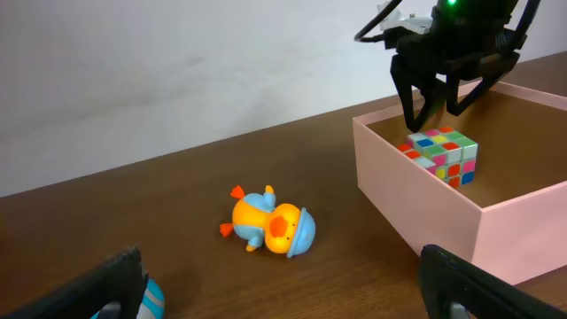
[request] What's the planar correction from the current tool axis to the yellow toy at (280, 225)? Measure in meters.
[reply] left 0.004 m, down 0.115 m
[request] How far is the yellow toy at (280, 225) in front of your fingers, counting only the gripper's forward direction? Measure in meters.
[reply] 0.162 m
